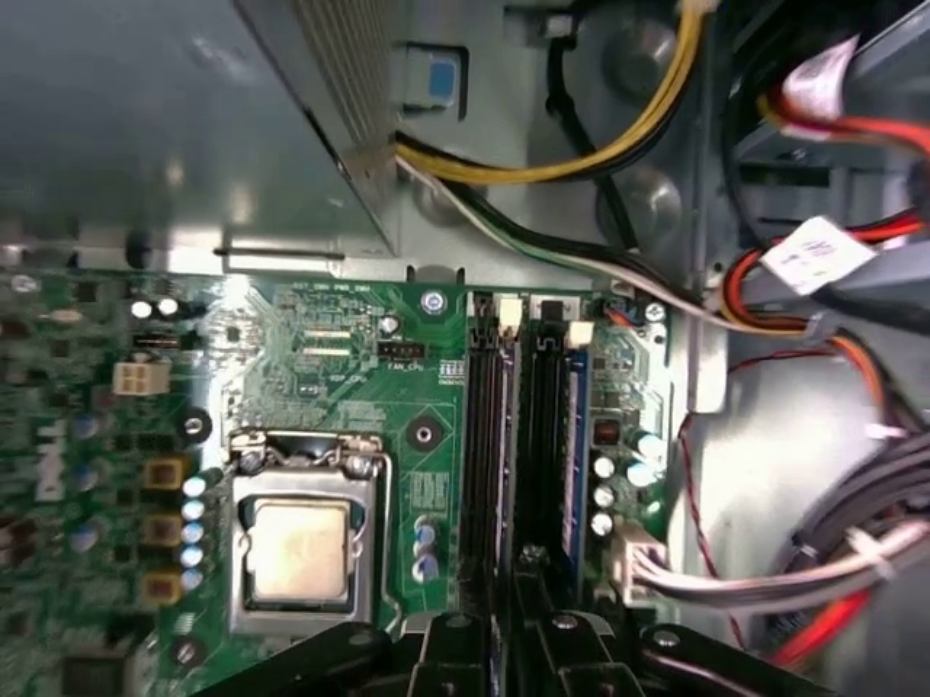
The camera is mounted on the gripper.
**Question:** Right or left: which way would the square silver processor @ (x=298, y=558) need to move to be horizontally centred in the frame?
**Answer:** right

**Question:** the spot where the large green motherboard @ (x=237, y=453) is: what camera-relative move (left/right, up/down, forward/back) gets the square silver processor @ (x=298, y=558) there? (Unit: metres)
**Answer:** left 0.020 metres / up 0.033 metres / forward 0.001 metres

**Question:** Is the width of the square silver processor small enough for fingers that open to 0.06 metres? Yes or no?
**Answer:** yes

